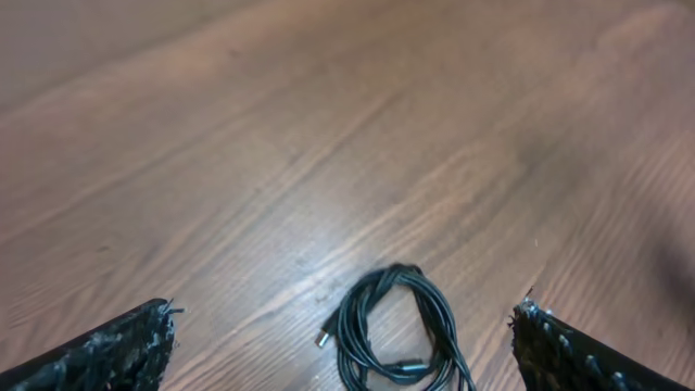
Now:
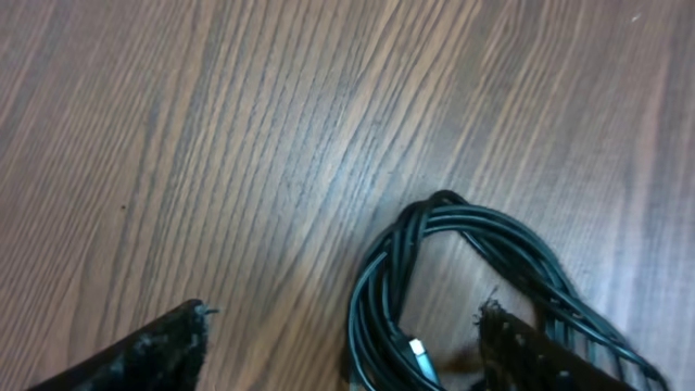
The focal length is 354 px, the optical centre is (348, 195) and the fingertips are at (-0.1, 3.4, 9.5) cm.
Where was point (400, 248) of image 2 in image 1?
[383, 281]
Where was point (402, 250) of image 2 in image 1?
[384, 283]
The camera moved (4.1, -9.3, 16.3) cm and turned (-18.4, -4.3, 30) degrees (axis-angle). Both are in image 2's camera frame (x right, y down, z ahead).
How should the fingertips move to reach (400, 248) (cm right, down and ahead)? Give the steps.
Match in image 1: (383, 281)
Lens distortion: small
With the camera's turn undone = (383, 281) rotated by (18.4, 4.3, -30) degrees = (417, 135)
Shift in y = 135 - 248 = -113 px
Pixels from centre = 135 - 195 = -60 px
Depth = (focal length * move down - pixels from centre * move ahead) / shift = (354 * (-9.3) - (-60) * 16.3) / (-113) = (-3292.2 - (-978)) / (-113) = -2314.2 / (-113) = 20.5 cm
Right of the camera = (x - centre x) * depth / focal length = (400 - 348) * 20.5 / 354 = 3.0 cm
Down from the camera = (y - centre y) * depth / focal length = (248 - 195) * 20.5 / 354 = 3.1 cm
Offset = (right, down, depth) - fingertips = (3.0, 3.1, 20.5) - (-0.1, 3.4, 9.5) = (3.1, -0.3, 11.0) cm
Between the fingers? no
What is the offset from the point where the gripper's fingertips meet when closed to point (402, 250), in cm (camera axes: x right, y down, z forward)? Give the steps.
Match in image 1: (384, 283)
Lens distortion: small
With the camera's turn undone = (384, 283) rotated by (18.4, 4.3, -30) degrees = (419, 136)
Shift in y = 136 - 250 = -114 px
Pixels from centre = 136 - 195 = -59 px
Depth = (focal length * move down - pixels from centre * move ahead) / shift = (354 * (-9.3) - (-59) * 16.3) / (-114) = (-3292.2 - (-961.7)) / (-114) = -2330.5 / (-114) = 20.4 cm
Right of the camera = (x - centre x) * depth / focal length = (402 - 348) * 20.4 / 354 = 3.1 cm
Down from the camera = (y - centre y) * depth / focal length = (250 - 195) * 20.4 / 354 = 3.2 cm
Offset = (right, down, depth) - fingertips = (3.1, 3.2, 20.4) - (-0.1, 3.4, 9.5) = (3.2, -0.2, 10.9) cm
Between the fingers? no
